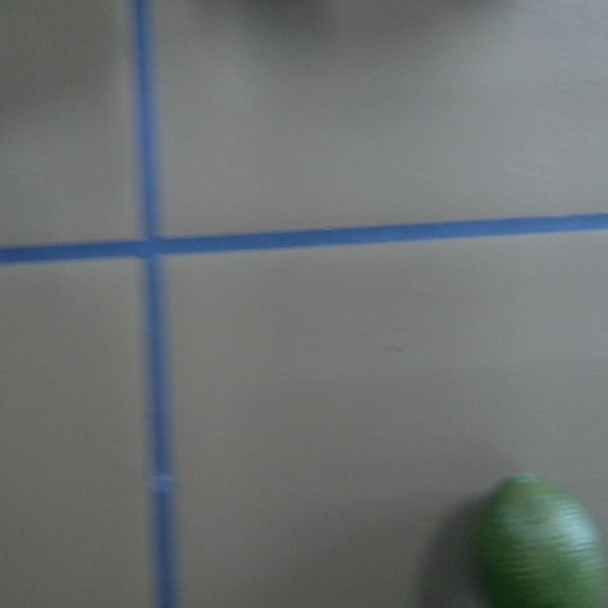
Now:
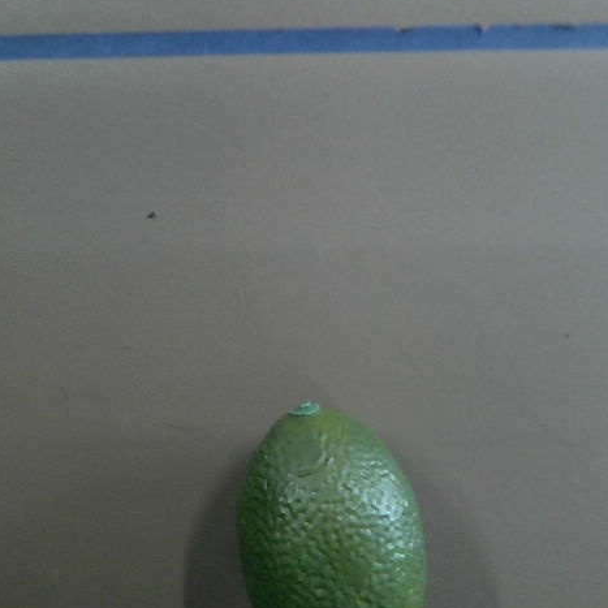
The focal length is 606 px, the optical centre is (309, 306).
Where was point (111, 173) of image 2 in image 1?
[365, 321]
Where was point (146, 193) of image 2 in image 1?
[389, 333]
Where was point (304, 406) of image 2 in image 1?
[514, 477]
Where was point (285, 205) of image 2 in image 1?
[481, 339]
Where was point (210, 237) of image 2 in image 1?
[431, 362]
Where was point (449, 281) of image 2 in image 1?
[586, 387]
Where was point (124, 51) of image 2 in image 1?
[374, 239]
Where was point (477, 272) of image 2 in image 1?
[603, 380]
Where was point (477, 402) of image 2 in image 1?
[604, 464]
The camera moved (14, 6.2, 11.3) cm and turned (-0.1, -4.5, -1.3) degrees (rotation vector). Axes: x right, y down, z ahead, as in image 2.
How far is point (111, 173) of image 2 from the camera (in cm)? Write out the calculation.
Same point in image 1: (365, 321)
Lens distortion: small
Without the rotation = (365, 321) rotated by (0.1, 4.5, 1.3) degrees = (413, 322)
Disparity in x = 413 - 111 = 302 px
Pixels from centre = 413 - 309 = 104 px
Depth = (focal length * move right - pixels from centre * move ahead) / disparity = (606 * 14 - 104 * 11.3) / 302 = (8484 - 1175.2) / 302 = 7308.8 / 302 = 24.2 cm
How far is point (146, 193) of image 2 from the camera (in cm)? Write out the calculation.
Same point in image 1: (389, 333)
Lens distortion: small
Without the rotation = (389, 333) rotated by (0.1, 4.5, 1.3) degrees = (437, 335)
Disparity in x = 437 - 146 = 291 px
Pixels from centre = 437 - 309 = 128 px
Depth = (focal length * move right - pixels from centre * move ahead) / disparity = (606 * 14 - 128 * 11.3) / 291 = (8484 - 1446.4) / 291 = 7037.6 / 291 = 24.2 cm
